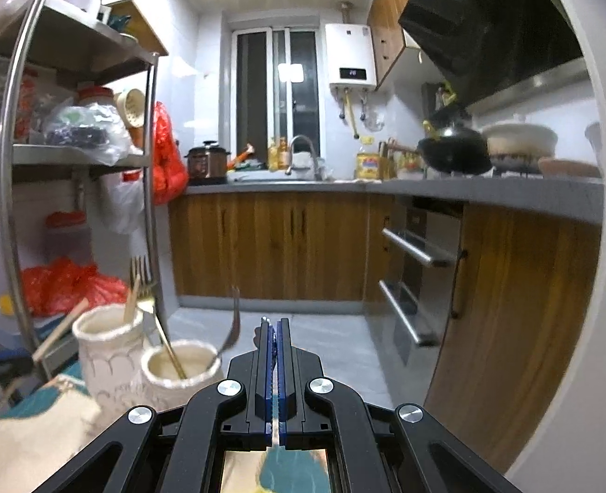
What is the distance between the camera and point (203, 171) (cm)? Round it. Answer: Maybe 169 cm.
Compare point (455, 133) with point (452, 187): which one is closer to the camera? Answer: I'd say point (452, 187).
Which is farther from the spot the photo was taken from, point (481, 85) or point (267, 22)? Answer: The farther one is point (267, 22).
How far does the camera sit from point (316, 228) (cm)? Round it. Answer: Somewhere near 163 cm.
Point (51, 241) is how far from the camera (cm)? Round it. Answer: Close to 66 cm.
What is the direct line distance between point (481, 85) and point (455, 133) (cm)? Round it. Answer: approx 40 cm
